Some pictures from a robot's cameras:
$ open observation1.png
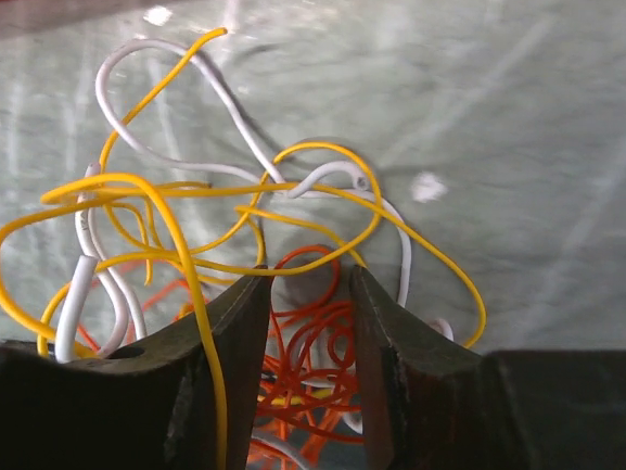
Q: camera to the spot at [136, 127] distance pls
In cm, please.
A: approximately 15.7 cm
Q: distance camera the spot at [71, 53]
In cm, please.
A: approximately 15.5 cm
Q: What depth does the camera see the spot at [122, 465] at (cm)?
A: approximately 5.4 cm
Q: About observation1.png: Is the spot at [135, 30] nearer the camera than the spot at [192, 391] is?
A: no
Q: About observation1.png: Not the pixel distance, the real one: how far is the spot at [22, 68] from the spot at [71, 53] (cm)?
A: approximately 2.5 cm
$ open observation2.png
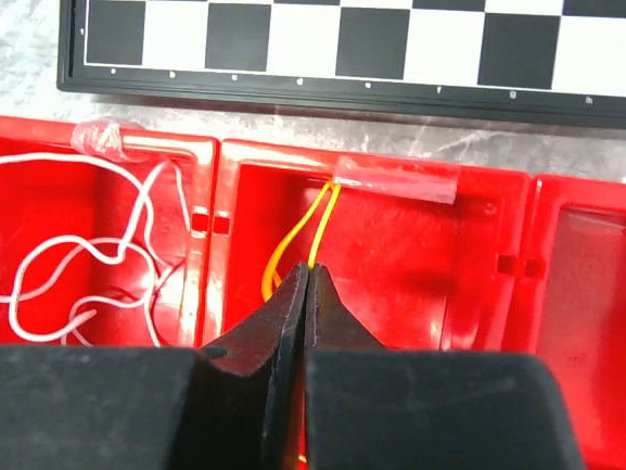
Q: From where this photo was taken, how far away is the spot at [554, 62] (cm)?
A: approximately 19.8 cm
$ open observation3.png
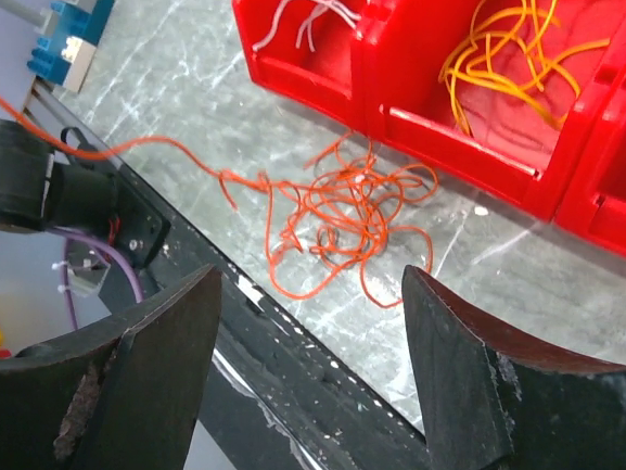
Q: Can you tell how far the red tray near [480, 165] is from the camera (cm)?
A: approximately 22.1 cm
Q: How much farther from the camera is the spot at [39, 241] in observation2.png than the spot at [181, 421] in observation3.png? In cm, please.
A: 11.5 cm
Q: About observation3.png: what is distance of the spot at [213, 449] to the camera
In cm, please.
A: approximately 34.1 cm
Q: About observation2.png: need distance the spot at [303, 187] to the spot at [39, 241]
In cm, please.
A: approximately 14.2 cm
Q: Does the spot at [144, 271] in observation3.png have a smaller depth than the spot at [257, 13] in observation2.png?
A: no
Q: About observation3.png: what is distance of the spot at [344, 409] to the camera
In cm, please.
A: approximately 28.7 cm
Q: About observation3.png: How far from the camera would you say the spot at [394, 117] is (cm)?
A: approximately 24.6 cm
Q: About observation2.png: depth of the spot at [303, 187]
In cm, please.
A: approximately 24.2 cm
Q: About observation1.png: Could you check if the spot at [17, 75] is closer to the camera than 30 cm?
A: yes
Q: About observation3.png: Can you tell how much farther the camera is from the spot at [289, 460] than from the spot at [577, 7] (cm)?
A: approximately 6.5 cm
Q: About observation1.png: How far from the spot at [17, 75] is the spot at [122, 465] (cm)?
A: approximately 16.9 cm
